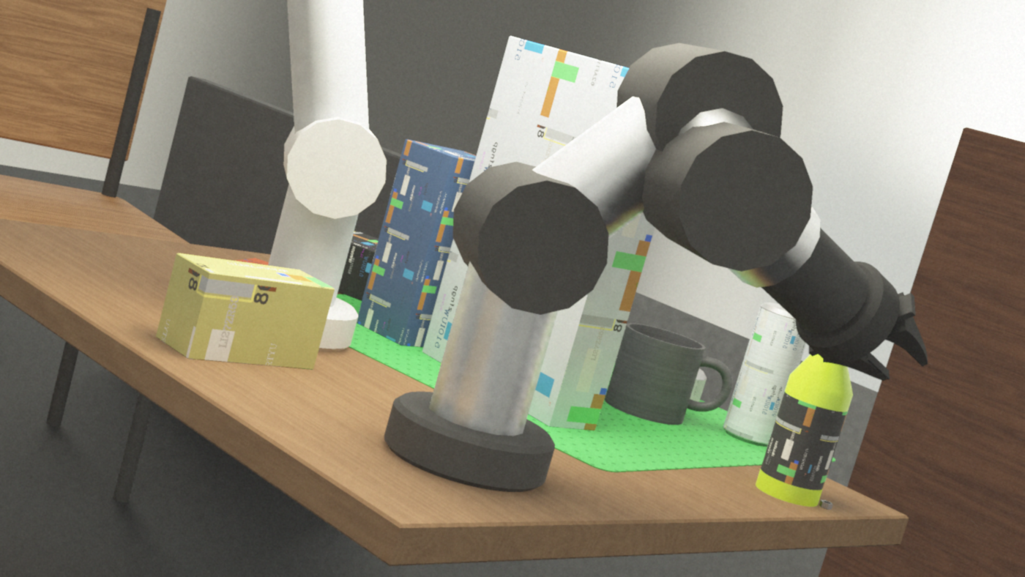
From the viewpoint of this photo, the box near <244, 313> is 4.1 feet away.
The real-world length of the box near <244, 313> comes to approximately 0.4 feet.
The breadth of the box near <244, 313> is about 0.3 feet.
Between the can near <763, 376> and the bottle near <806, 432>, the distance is 0.6 feet.
